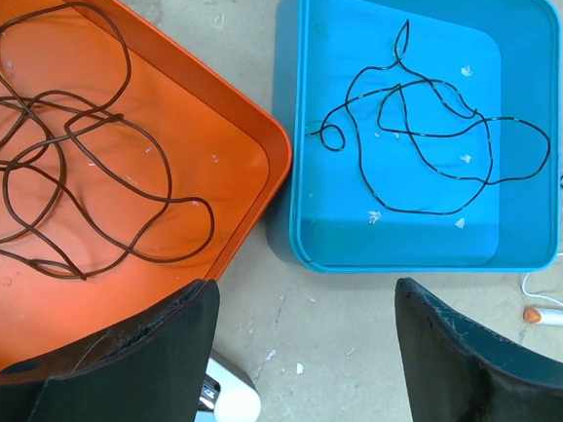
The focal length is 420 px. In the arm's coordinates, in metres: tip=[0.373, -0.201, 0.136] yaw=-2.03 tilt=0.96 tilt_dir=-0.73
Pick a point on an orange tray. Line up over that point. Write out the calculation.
Orange tray: pixel (26, 313)
Where the gripper would land: (243, 272)
Offset right in the image ≈ -0.114 m
Offset up in the image ≈ -0.021 m
Image right, in the arm's axes = (cos(yaw), sin(yaw)) = (cos(-2.03), sin(-2.03)) = (-0.443, -0.896)
Image up, in the arm's axes = (-sin(yaw), cos(yaw)) = (0.896, -0.443)
Move = offset right × image right + offset up × image up = -0.114 × (-0.443, -0.896) + (-0.021) × (0.896, -0.443) = (0.032, 0.111) m
Target = tip + move = (0.373, -0.201) + (0.032, 0.111) = (0.405, -0.090) m
Distance to move = √(0.032² + 0.111²) = 0.116 m
Already lined up (within 0.02 m)? 0.116 ≥ 0.02, so no
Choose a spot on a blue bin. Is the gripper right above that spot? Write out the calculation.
Blue bin: pixel (482, 32)
Where the gripper would land: (243, 272)
Offset right in the image ≈ 0.179 m
Offset up in the image ≈ 0.184 m
Image right, in the arm's axes = (cos(yaw), sin(yaw)) = (cos(-2.03), sin(-2.03)) = (-0.443, -0.896)
Image up, in the arm's axes = (-sin(yaw), cos(yaw)) = (0.896, -0.443)
Move = offset right × image right + offset up × image up = 0.179 × (-0.443, -0.896) + 0.184 × (0.896, -0.443) = (0.086, -0.242) m
Target = tip + move = (0.373, -0.201) + (0.086, -0.242) = (0.459, -0.443) m
Distance to move = √(0.086² + (-0.242)²) = 0.257 m
Lined up (within 0.02 m)? 0.257 ≥ 0.02, so no
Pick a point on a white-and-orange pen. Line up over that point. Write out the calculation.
White-and-orange pen: pixel (545, 316)
Where the gripper would land: (243, 272)
Offset right in the image ≈ 0.243 m
Offset up in the image ≈ -0.038 m
Image right, in the arm's axes = (cos(yaw), sin(yaw)) = (cos(-2.03), sin(-2.03)) = (-0.443, -0.896)
Image up, in the arm's axes = (-sin(yaw), cos(yaw)) = (0.896, -0.443)
Move = offset right × image right + offset up × image up = 0.243 × (-0.443, -0.896) + (-0.038) × (0.896, -0.443) = (-0.142, -0.201) m
Target = tip + move = (0.373, -0.201) + (-0.142, -0.201) = (0.231, -0.402) m
Distance to move = √((-0.142)² + (-0.201)²) = 0.246 m
Already lined up (within 0.02 m)? 0.246 ≥ 0.02, so no
